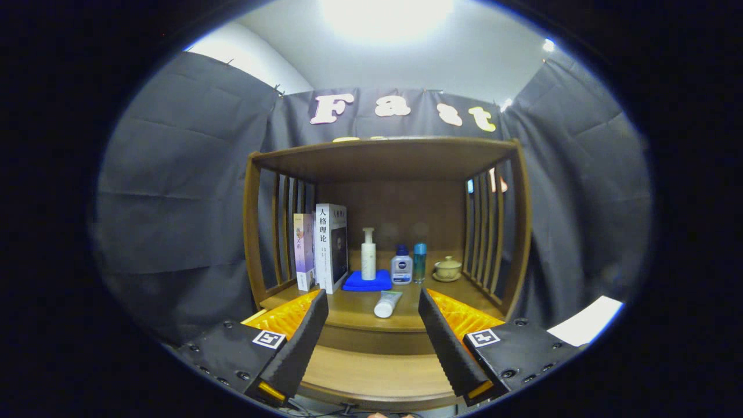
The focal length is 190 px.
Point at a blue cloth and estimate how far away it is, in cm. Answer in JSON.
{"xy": [357, 285], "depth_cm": 47.5}
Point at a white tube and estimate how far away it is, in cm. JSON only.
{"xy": [390, 296], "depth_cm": 39.0}
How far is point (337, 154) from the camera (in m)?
0.36
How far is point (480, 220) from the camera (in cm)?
45.8
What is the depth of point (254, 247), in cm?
34.8
